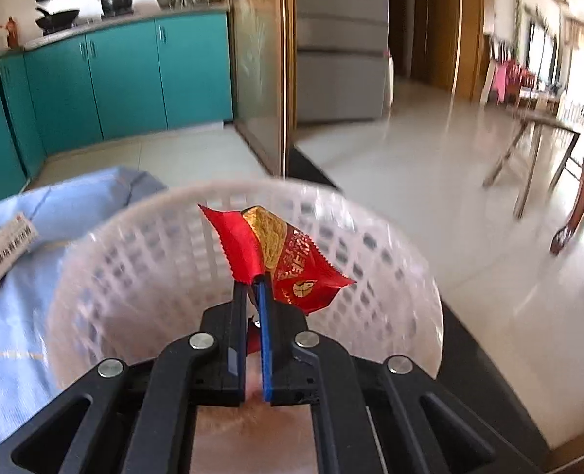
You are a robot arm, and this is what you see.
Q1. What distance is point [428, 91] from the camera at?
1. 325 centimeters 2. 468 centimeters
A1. 1

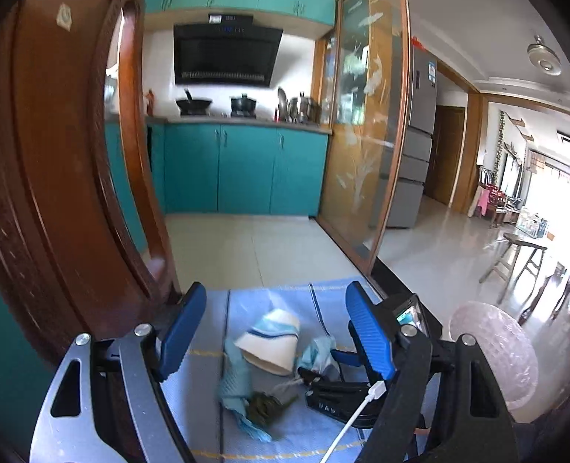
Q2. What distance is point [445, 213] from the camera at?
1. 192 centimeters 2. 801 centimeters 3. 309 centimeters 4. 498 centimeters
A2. 3

